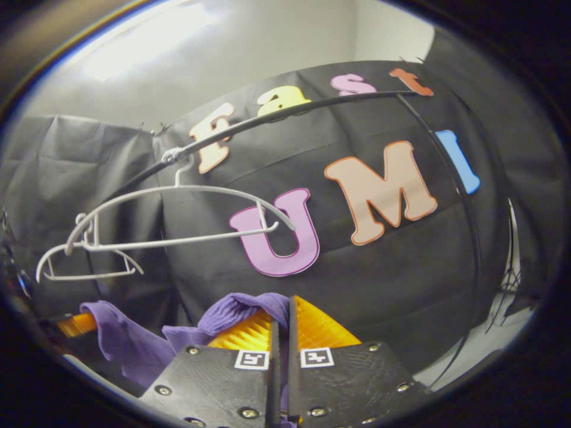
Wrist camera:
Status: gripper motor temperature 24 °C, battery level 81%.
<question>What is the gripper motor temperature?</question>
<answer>The gripper motor temperature is 24 °C.</answer>
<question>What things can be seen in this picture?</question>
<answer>Hangers, a rod, cutout letters, purple cloth, dark backdrop, gripper</answer>
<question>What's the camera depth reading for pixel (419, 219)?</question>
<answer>487mm</answer>
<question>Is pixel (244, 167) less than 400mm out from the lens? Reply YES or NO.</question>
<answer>NO</answer>
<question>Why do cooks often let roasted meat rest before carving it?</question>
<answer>So it keeps more of its juices</answer>
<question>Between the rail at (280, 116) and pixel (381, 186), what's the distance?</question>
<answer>397mm</answer>
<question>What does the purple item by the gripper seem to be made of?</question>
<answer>It seems to be made of soft fabric.</answer>
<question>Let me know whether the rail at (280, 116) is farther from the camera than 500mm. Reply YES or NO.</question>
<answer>NO</answer>
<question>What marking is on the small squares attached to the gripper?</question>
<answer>Black and white tag patterns</answer>
